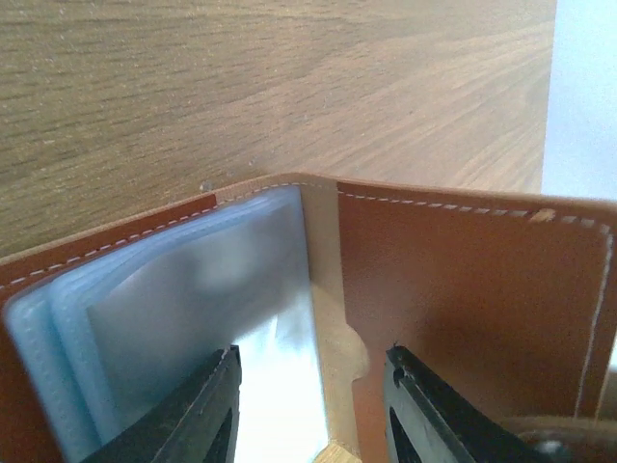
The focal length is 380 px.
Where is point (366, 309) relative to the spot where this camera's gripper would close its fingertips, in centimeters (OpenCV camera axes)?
(1.5, -1.4, 0.7)

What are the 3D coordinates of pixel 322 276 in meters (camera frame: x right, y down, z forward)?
(0.004, 0.012, 0.110)

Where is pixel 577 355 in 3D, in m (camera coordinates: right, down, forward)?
(0.050, 0.022, 0.069)

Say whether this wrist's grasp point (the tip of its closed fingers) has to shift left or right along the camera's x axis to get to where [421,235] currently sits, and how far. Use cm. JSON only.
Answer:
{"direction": "right", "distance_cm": 2.5}

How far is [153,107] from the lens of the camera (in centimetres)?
7.9

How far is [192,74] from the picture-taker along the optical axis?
8.4 cm

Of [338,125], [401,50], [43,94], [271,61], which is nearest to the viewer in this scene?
[43,94]

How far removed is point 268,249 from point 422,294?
0.040 metres

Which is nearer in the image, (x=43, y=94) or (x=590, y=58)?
(x=43, y=94)

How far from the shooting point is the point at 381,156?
0.149 m

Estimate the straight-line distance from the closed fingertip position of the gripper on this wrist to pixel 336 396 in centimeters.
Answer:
4.0

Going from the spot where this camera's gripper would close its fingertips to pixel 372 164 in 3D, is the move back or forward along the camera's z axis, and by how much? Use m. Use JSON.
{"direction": "forward", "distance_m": 0.049}

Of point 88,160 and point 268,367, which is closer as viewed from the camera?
point 88,160

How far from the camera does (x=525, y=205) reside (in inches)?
2.63

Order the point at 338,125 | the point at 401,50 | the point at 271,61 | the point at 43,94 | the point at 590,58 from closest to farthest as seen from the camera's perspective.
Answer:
the point at 43,94 < the point at 271,61 < the point at 338,125 < the point at 401,50 < the point at 590,58

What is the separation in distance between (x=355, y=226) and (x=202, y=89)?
0.049 meters

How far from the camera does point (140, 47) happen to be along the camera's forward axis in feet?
0.246

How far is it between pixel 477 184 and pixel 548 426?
19.0 cm

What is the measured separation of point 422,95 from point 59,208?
0.485ft

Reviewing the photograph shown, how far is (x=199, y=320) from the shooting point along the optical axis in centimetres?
8.6

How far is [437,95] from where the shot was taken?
6.96 inches

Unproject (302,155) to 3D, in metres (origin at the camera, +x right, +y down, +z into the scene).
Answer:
(-0.001, -0.024, 0.115)

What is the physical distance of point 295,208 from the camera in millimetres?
105

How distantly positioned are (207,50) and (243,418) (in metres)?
0.095

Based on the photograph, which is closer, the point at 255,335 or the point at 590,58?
the point at 255,335

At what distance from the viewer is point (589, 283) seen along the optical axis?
6.4cm

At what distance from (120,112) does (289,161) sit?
4.9cm
